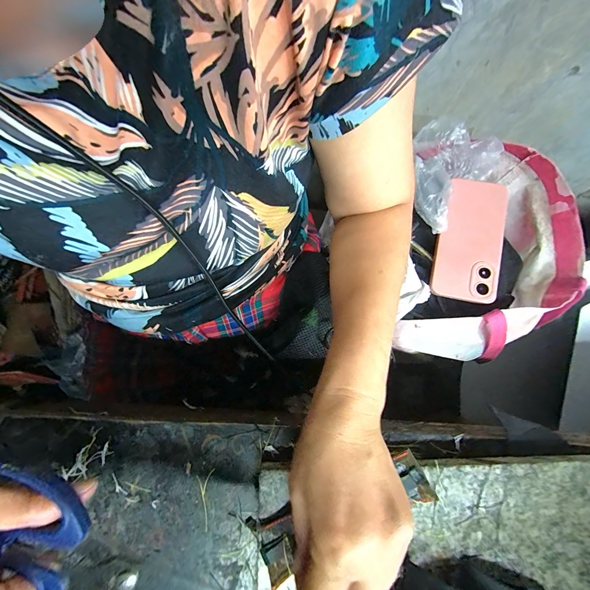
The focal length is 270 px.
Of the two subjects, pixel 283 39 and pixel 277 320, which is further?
pixel 277 320

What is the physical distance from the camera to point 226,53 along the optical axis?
0.450ft

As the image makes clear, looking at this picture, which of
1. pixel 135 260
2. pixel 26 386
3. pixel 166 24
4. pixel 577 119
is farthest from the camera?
pixel 26 386

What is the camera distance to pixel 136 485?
0.704ft

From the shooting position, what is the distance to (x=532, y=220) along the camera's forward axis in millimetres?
395

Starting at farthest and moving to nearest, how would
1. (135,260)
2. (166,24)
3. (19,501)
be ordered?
1. (135,260)
2. (19,501)
3. (166,24)

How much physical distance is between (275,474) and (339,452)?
0.076 meters

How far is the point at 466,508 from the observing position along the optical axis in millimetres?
211

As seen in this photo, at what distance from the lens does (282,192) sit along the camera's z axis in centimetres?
22.2

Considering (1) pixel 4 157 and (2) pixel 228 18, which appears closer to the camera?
(2) pixel 228 18

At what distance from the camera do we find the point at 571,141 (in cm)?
47.8

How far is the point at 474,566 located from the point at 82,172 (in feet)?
1.300

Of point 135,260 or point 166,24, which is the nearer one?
point 166,24

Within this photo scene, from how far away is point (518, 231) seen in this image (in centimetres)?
42.3

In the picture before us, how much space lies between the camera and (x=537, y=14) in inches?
13.14

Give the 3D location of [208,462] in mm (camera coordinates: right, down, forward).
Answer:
(-73, 141, 224)

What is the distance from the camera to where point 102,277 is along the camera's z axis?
0.241 m

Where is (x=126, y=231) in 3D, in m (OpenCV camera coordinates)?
(-0.137, -0.052, 0.216)

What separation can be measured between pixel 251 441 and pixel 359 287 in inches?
6.45

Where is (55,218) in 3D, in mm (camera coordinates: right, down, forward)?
(-171, -55, 190)

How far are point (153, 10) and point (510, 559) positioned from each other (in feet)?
1.338

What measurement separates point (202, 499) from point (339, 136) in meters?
0.303

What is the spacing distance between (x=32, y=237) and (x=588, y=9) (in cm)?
63.6
